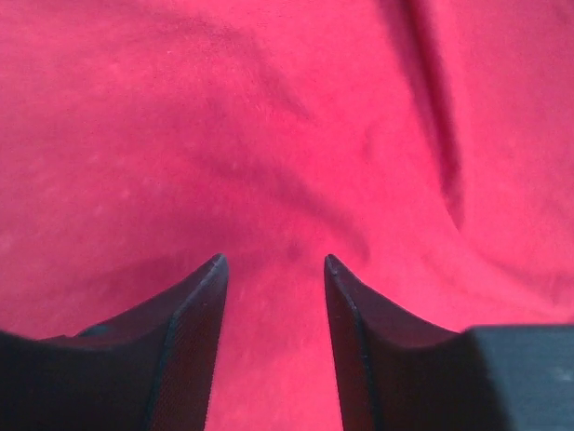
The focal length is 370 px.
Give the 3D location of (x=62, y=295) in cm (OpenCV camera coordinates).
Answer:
(-9.7, 3.4, 15.6)

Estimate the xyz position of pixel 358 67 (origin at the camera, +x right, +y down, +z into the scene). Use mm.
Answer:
(39, -80, 197)

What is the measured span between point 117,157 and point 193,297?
3.48 inches

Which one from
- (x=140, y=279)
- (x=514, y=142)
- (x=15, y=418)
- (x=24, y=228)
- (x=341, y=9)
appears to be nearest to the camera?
(x=15, y=418)

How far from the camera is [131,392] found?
6.1cm

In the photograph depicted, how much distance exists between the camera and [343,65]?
0.633 ft

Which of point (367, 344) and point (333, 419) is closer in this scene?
point (367, 344)

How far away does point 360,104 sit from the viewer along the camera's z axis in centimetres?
20.0

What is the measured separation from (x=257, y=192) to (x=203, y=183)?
27mm

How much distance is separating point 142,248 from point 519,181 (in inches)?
10.27

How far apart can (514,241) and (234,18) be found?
25.0 centimetres

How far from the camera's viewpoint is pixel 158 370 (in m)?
0.07

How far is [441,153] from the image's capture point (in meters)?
0.23

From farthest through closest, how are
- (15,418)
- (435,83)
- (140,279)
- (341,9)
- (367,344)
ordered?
1. (435,83)
2. (341,9)
3. (140,279)
4. (367,344)
5. (15,418)

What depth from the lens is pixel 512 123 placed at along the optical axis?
0.25m

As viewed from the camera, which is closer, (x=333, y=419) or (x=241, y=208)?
(x=241, y=208)

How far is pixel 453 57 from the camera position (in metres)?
0.22

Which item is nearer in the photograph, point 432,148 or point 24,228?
point 24,228

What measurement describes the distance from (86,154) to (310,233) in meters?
0.11

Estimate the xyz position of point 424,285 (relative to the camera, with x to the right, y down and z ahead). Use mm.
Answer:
(92, 47, 242)

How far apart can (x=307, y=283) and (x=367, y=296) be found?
0.11 m

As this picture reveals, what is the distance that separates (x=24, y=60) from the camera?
0.14 m

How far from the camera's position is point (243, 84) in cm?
17.3
